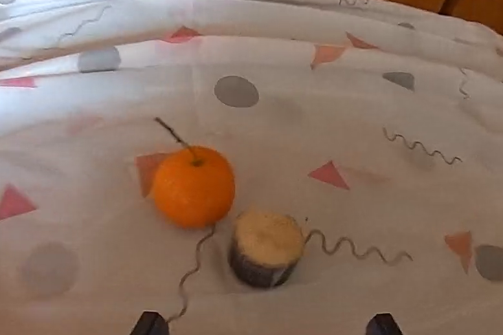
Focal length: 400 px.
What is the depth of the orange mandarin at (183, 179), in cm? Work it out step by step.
True size ~ 3.8 cm
Edge pixels: (163, 215), (202, 147)
Size in pixels = sqrt((202 - 163)**2 + (215 - 147)**2) = 78 px
Distance = focal length * true size / size in pixels = 400 * 3.8 / 78 = 19.5 cm
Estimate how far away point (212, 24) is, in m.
0.299
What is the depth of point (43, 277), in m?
0.162
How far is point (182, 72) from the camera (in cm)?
25.2
